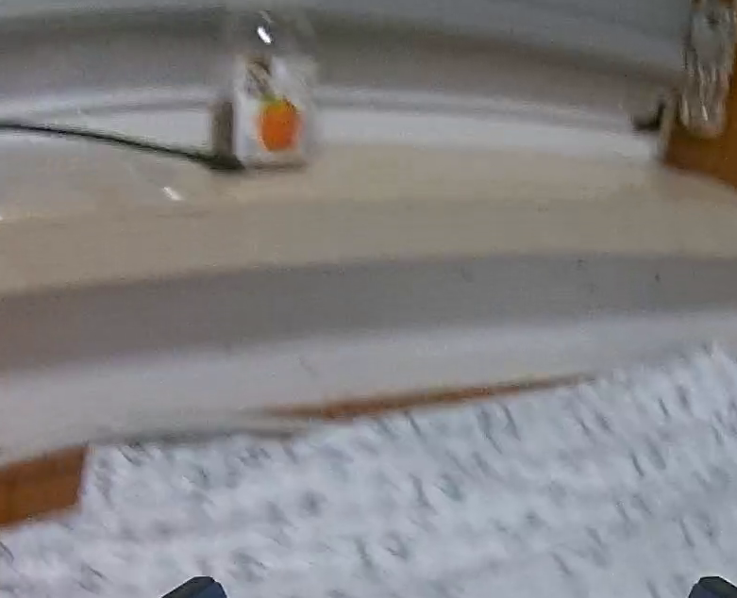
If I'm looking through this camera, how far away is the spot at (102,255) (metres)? 0.24 m.
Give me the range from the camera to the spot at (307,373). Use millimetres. 336 mm.
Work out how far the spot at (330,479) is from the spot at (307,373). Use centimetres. 10 cm.
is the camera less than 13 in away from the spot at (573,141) No.
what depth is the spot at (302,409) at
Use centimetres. 34 cm.
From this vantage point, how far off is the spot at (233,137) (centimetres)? 31 cm.
